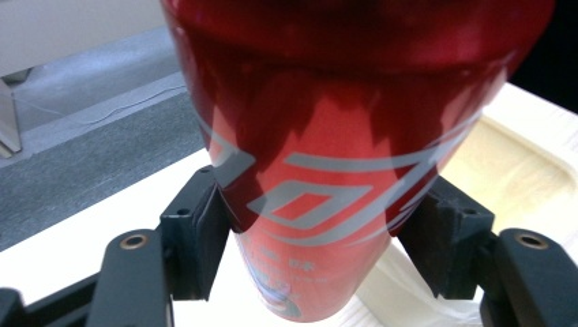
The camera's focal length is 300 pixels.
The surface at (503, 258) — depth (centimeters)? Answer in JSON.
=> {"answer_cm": 6.3}
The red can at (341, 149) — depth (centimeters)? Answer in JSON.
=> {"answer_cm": 4.8}
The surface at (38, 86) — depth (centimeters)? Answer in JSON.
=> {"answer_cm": 166.7}
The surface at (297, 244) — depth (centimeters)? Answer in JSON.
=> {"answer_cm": 7.1}
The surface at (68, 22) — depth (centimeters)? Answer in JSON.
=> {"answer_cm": 116.3}
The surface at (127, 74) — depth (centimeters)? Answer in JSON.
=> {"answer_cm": 171.0}
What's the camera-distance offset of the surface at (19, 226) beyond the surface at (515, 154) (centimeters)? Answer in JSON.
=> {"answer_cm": 85.7}
